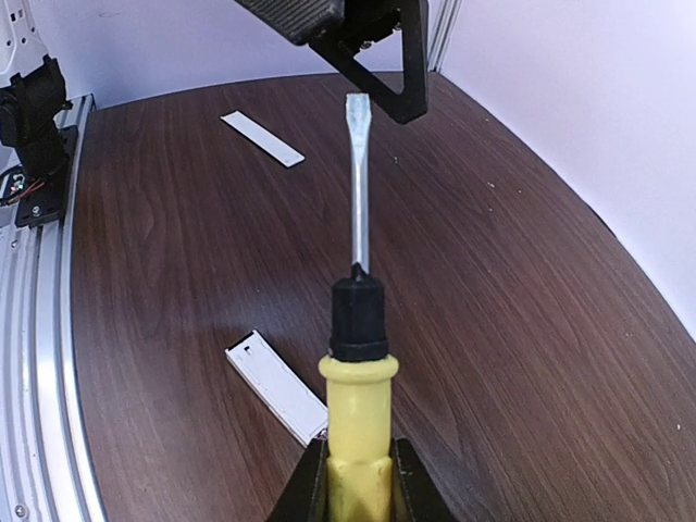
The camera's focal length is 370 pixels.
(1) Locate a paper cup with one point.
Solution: I can't find the paper cup in this picture.
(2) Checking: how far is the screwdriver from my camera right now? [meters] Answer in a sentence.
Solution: The screwdriver is at a depth of 0.081 meters.
